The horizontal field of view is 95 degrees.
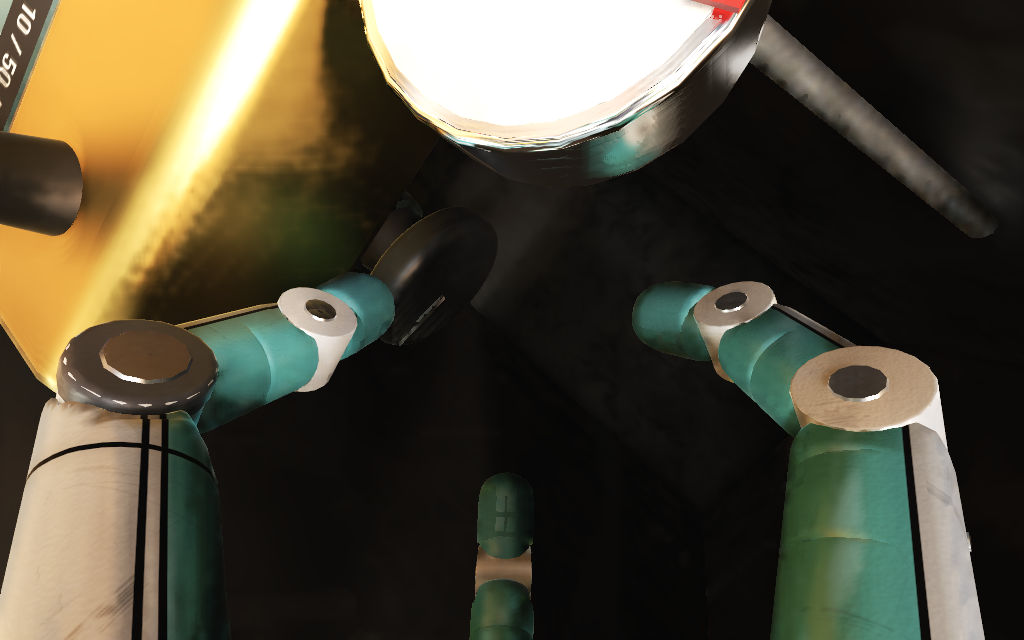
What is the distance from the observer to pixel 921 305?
0.298 metres

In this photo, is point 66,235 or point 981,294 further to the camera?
point 981,294

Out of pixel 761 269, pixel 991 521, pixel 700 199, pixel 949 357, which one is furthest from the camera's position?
pixel 761 269

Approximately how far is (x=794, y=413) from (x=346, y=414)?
25.2 cm

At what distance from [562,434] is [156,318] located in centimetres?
40.7

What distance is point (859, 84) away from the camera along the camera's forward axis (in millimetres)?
155

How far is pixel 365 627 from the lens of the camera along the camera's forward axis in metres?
0.182

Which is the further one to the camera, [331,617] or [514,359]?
[514,359]

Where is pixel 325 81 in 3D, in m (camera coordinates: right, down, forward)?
(-0.034, -0.043, 0.084)

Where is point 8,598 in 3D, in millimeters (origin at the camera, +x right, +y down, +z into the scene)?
(-49, 27, 45)

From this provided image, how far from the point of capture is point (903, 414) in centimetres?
6.1

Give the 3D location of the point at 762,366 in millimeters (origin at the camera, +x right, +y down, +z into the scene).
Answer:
(44, 8, 83)

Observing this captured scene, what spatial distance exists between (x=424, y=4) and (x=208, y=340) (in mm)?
60

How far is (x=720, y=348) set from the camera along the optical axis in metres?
0.096

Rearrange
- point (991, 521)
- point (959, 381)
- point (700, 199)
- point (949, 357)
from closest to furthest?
point (991, 521) < point (959, 381) < point (949, 357) < point (700, 199)

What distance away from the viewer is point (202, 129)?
7.6 centimetres

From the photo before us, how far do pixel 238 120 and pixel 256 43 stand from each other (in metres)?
0.012

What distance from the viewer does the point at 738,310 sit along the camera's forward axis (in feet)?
0.316

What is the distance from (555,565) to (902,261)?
265 mm

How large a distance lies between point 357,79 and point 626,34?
57 millimetres

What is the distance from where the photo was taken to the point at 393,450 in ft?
0.915

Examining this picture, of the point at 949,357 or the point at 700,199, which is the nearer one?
the point at 949,357

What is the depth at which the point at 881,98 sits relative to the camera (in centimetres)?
15.3
